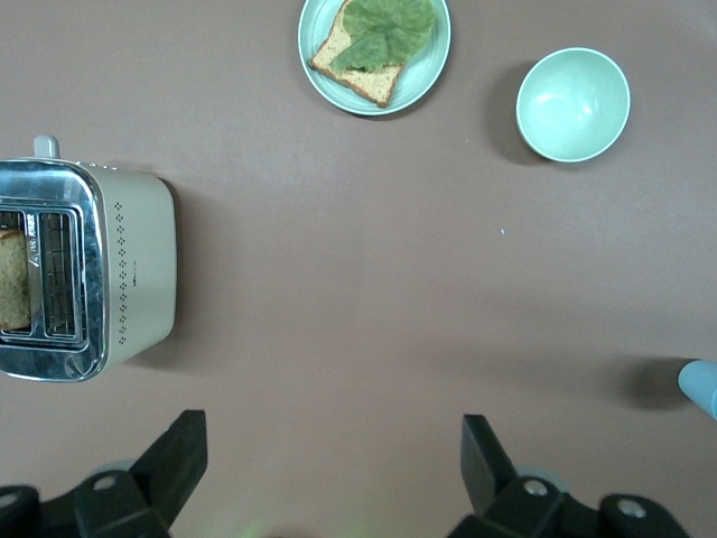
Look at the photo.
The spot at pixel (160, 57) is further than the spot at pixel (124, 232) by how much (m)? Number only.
0.100
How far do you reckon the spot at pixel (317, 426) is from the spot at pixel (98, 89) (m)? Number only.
0.586
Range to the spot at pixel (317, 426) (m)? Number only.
0.661
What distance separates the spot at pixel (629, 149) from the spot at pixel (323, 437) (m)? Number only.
0.595
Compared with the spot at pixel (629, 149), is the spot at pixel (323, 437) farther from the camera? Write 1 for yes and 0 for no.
1
